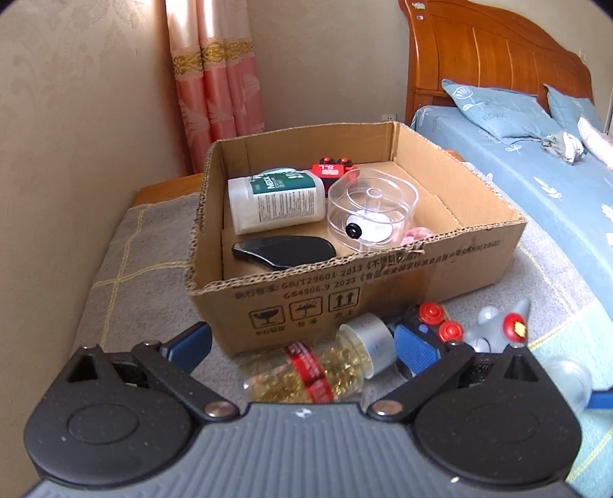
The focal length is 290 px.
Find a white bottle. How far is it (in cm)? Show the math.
Pixel: (275, 199)
Edge pixels: (230, 207), (324, 190)
Size in the image = √((324 - 230)² + (207 - 190)²) = 96 px
Actual size ≈ 8.2 cm
Depth = focal length · actual size / size in the image = 290 · 8.2 / 96 = 24.8 cm
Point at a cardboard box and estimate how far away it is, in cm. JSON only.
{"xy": [345, 279], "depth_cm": 16.2}
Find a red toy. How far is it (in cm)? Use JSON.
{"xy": [331, 169], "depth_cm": 30.6}
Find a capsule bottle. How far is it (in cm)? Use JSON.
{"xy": [326, 368], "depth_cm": 14.8}
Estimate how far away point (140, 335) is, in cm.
20.8
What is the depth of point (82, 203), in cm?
25.4
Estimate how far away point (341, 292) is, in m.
0.170
